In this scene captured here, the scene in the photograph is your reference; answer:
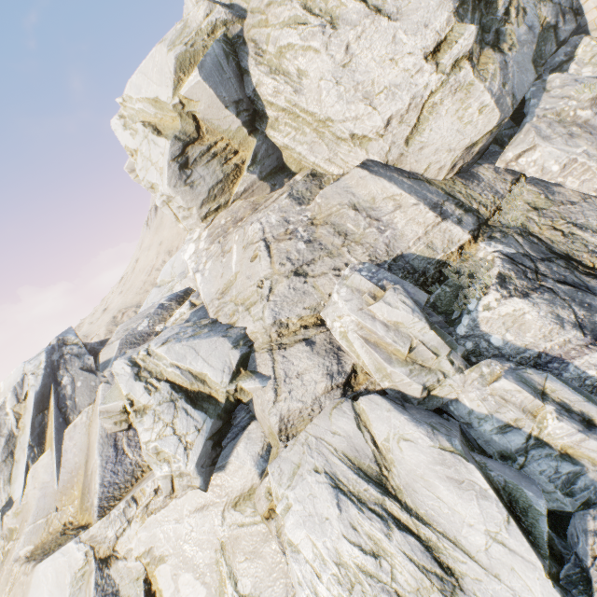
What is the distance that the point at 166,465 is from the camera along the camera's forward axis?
341 inches

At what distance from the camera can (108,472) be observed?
995 centimetres

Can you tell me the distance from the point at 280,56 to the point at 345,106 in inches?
149

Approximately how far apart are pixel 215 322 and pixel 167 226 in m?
45.3

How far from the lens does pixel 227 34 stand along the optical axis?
13.2m

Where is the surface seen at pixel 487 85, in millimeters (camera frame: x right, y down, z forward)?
(6437, -7263, 10172)

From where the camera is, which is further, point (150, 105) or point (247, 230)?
point (150, 105)

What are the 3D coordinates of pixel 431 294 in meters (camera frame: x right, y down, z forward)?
(4.16, -0.13, 9.35)

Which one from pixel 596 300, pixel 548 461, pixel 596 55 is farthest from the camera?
pixel 596 55

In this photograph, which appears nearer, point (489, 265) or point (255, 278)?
point (489, 265)

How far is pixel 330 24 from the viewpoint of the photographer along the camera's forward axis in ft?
36.9

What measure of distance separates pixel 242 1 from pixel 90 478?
2016cm

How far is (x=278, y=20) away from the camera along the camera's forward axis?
12.3 m

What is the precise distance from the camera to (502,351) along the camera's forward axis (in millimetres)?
7777

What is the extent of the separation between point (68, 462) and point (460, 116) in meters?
19.0

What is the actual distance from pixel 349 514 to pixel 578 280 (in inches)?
345

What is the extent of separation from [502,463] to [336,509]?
3578mm

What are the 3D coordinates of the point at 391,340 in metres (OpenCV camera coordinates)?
(2.37, 1.08, 7.63)

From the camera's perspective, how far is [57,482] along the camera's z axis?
10.7 meters

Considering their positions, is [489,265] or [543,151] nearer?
[489,265]

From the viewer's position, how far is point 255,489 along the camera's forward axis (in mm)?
8141

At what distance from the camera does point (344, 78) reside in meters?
11.4

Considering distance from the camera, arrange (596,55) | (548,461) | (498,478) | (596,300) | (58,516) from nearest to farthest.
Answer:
(498,478) → (548,461) → (596,300) → (58,516) → (596,55)
